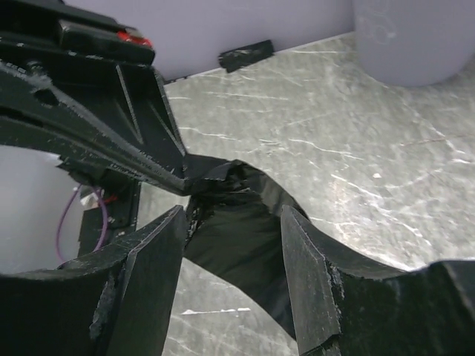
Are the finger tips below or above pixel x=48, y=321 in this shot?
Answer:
Above.
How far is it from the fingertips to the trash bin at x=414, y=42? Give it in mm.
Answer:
435 mm.
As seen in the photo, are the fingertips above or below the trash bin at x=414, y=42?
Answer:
Below.
